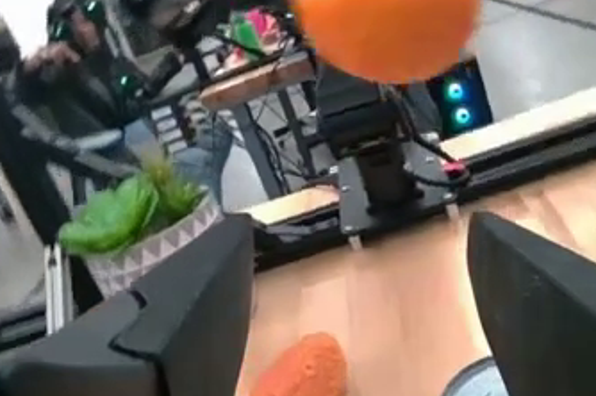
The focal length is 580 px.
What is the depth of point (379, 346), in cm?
45.7
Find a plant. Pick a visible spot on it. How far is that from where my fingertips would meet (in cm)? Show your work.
Where the fingertips would meet: pixel (369, 235), depth: about 10.9 cm
Plant: pixel (127, 213), depth: about 50.9 cm
Forward = object depth - fingertip depth = 50.9 - 10.9 = 40.0 cm
Right of the fingertips: about -17.4 cm
Down from the fingertips: about 4.9 cm
Total distance = sqrt(forward^2 + right^2 + down^2) = sqrt(40.0^2 + (-17.4)^2 + 4.9^2) = 43.9 cm
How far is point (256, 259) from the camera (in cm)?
64.0
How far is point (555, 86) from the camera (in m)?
3.085
